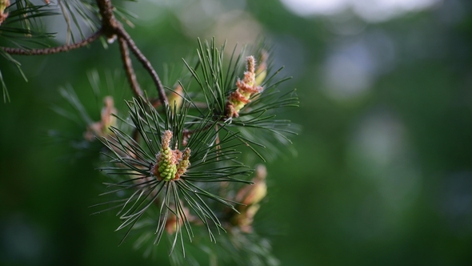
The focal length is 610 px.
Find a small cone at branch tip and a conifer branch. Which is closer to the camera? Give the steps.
Small cone at branch tip: at (243, 90), depth ≈ 34.0 cm
Conifer branch: at (130, 68), depth ≈ 38.5 cm
Compare the depths: 34.0 < 38.5
Answer: small cone at branch tip
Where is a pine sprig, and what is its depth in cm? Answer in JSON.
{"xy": [166, 188], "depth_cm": 33.7}
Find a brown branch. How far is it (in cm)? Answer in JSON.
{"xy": [146, 66], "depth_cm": 36.0}
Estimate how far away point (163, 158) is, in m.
0.310
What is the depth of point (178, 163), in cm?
31.7
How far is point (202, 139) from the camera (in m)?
0.326
